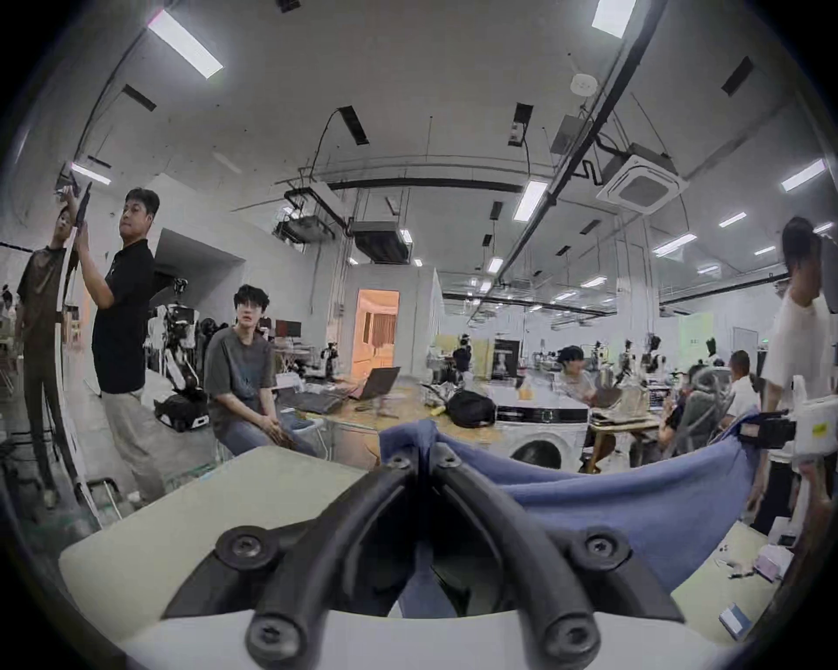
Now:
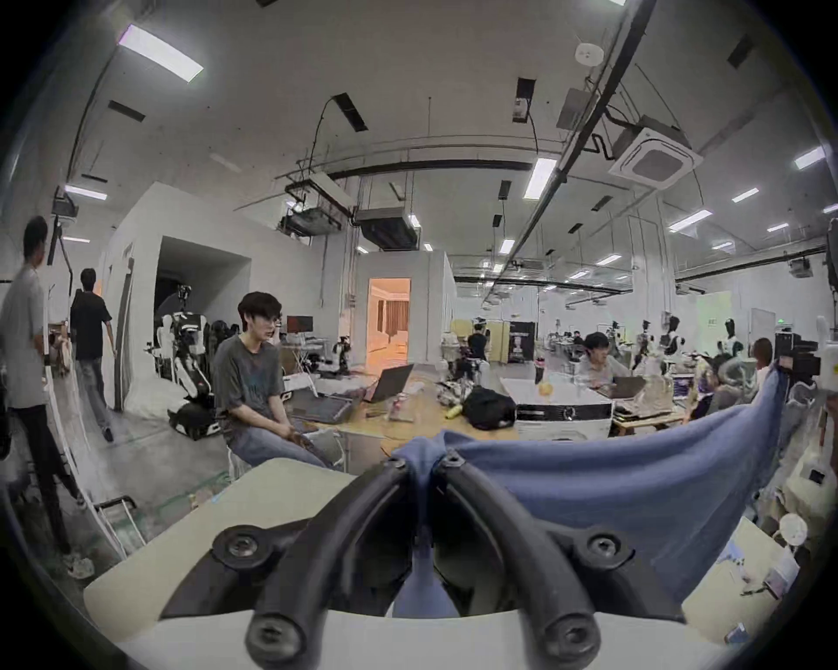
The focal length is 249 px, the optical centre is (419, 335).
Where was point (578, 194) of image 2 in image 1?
[567, 217]
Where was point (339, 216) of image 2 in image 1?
[334, 225]
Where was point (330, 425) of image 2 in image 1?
[321, 415]
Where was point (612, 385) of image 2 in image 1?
[590, 395]
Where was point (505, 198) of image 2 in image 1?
[496, 218]
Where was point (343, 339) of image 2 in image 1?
[331, 345]
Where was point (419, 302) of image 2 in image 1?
[406, 316]
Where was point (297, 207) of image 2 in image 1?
[294, 214]
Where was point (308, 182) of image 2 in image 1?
[307, 189]
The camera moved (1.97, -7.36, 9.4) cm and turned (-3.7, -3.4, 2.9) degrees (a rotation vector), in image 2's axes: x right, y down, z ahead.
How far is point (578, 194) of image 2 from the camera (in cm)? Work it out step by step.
Match in image 1: (567, 217)
Lens distortion: too large to triangulate
Depth by eye ≈ 552.0 cm
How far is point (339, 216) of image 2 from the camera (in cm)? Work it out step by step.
Match in image 1: (334, 225)
Lens distortion: too large to triangulate
Depth by eye ≈ 545.3 cm
